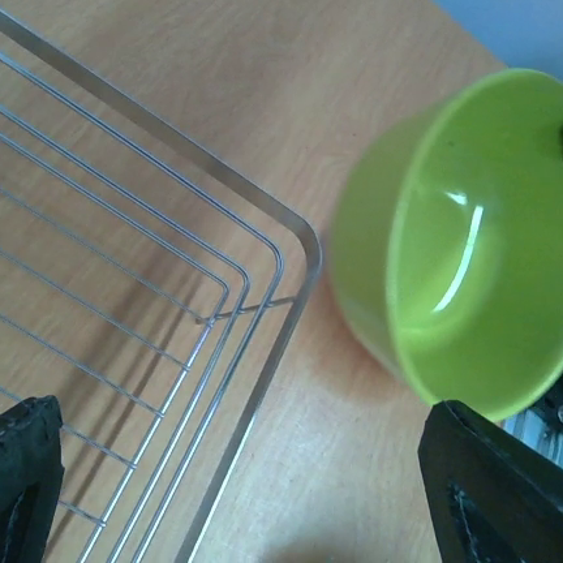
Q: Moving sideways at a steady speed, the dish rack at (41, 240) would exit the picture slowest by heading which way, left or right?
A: right
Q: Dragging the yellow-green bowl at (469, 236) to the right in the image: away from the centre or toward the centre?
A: away from the centre
